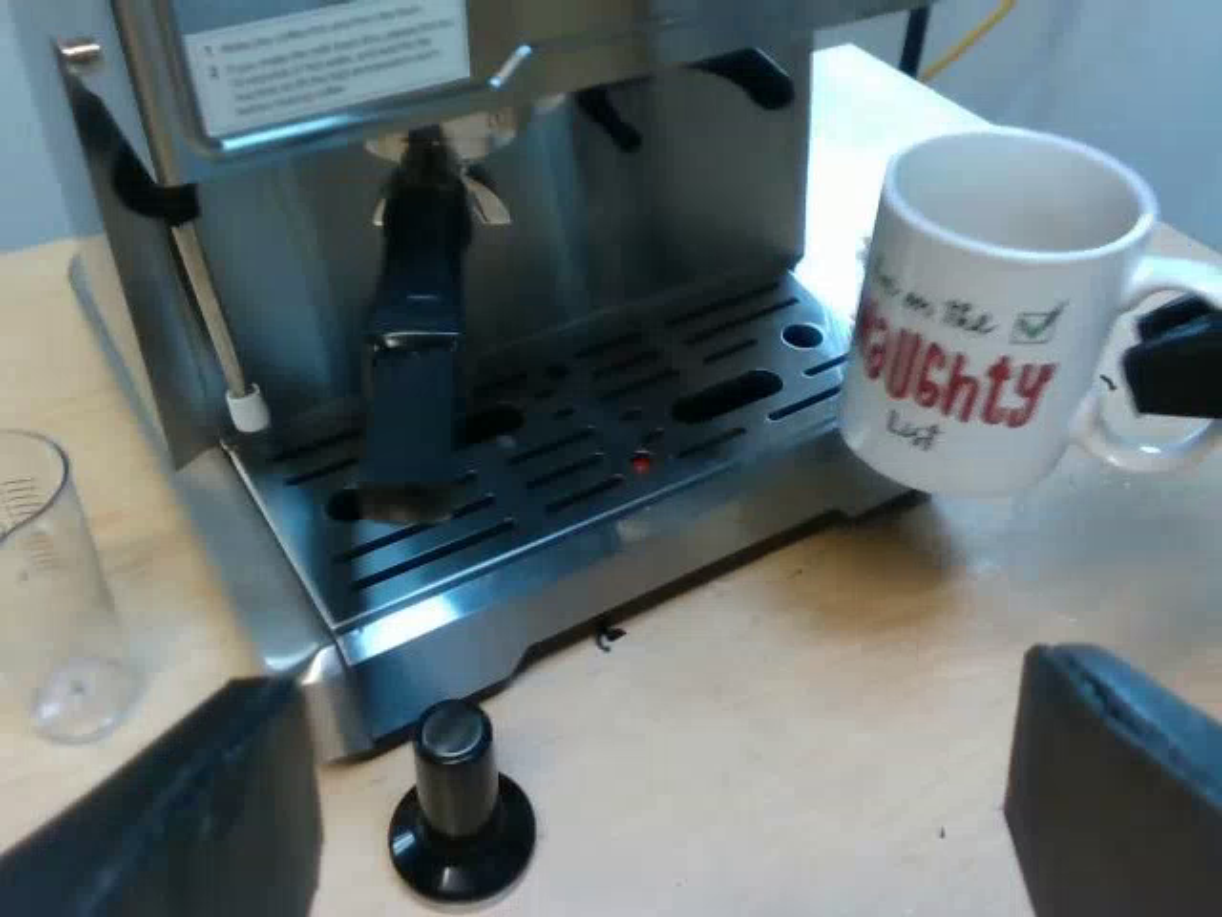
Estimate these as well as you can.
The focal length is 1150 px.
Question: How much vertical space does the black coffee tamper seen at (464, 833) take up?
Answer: 0.071 metres.

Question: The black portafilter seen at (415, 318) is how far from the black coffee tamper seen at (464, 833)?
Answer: 0.177 metres.

